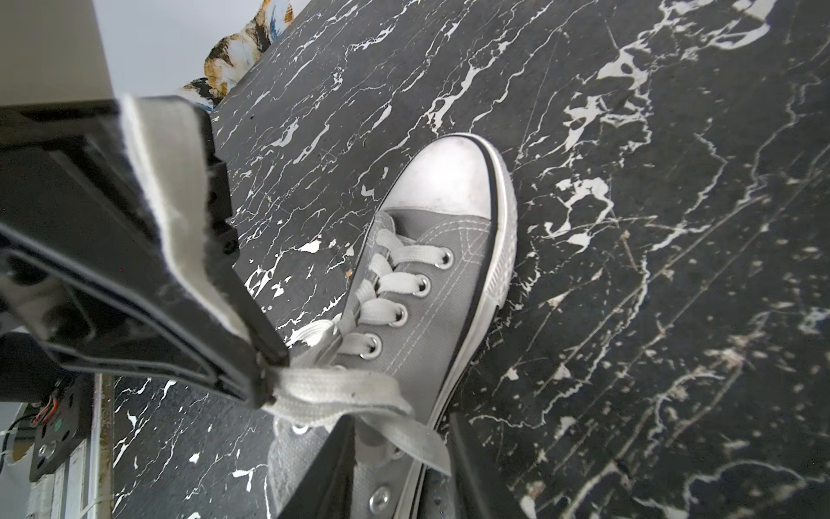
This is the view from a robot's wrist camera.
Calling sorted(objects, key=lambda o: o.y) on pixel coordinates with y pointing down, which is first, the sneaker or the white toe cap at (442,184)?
the white toe cap
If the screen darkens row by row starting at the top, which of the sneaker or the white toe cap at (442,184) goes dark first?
the white toe cap
